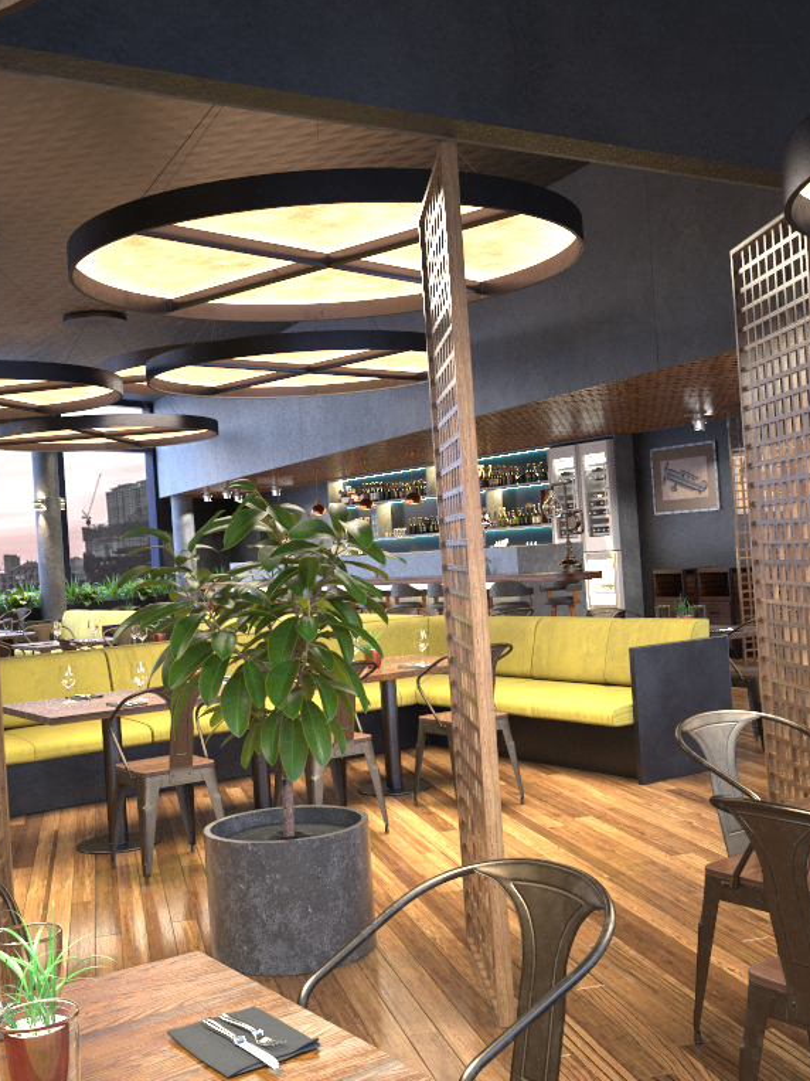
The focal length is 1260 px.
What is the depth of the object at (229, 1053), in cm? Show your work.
Endpoints: (169, 1031), (318, 1046)
True span ≈ 21.9 cm
Apparent span = √((318 - 169)² + (1046 - 1031)²) = 150 px
Distance = focal length · true span / apparent span = 1260 · 21.9 / 150 = 184.0 cm
